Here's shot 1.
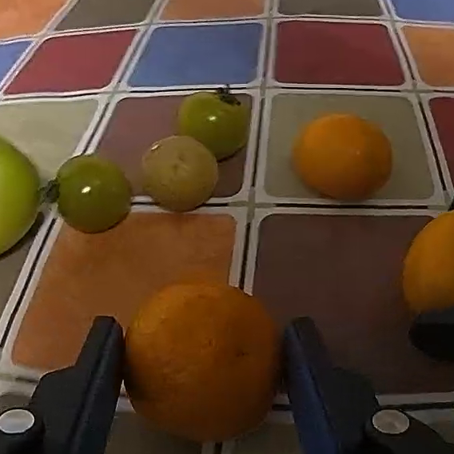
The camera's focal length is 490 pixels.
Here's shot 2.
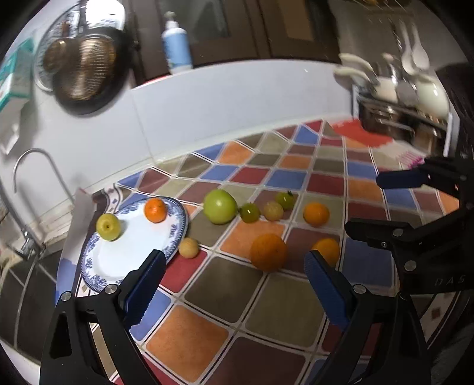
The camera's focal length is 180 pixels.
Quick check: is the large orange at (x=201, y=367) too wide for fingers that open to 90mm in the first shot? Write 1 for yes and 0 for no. 0
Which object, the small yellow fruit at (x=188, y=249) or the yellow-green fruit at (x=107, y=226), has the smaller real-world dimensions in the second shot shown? small yellow fruit
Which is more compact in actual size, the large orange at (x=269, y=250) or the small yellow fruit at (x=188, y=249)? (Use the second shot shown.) small yellow fruit
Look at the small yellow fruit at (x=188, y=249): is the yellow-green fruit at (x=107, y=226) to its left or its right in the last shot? left
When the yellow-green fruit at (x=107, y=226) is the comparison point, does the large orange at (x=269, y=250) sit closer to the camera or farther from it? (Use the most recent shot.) closer
